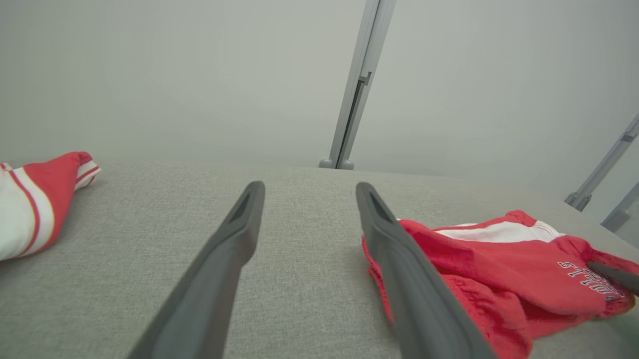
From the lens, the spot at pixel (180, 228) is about 246 mm away.
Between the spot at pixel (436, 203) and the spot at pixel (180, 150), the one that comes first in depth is the spot at pixel (436, 203).
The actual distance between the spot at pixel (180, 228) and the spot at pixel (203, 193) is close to 63 mm.
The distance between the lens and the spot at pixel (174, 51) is 532 mm.
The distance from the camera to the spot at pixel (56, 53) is 493 mm.
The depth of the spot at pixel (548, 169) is 895 mm.
